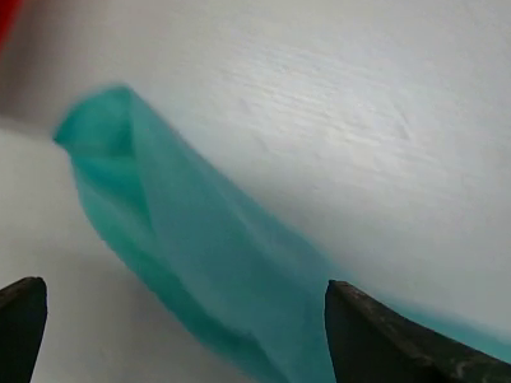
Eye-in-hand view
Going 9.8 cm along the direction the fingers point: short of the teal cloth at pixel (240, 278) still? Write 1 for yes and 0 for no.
0
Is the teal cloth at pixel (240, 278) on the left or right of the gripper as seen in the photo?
Right
